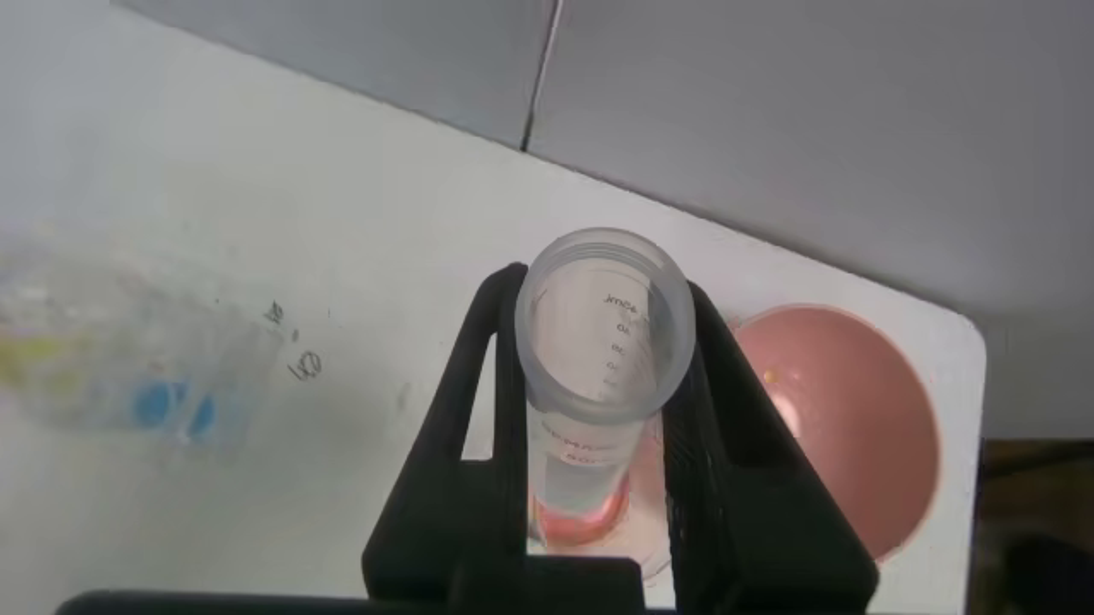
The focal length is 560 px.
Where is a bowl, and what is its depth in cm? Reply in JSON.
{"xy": [833, 369], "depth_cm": 36.1}
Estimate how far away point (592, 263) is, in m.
0.10
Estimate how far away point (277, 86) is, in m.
0.39
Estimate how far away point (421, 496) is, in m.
0.07
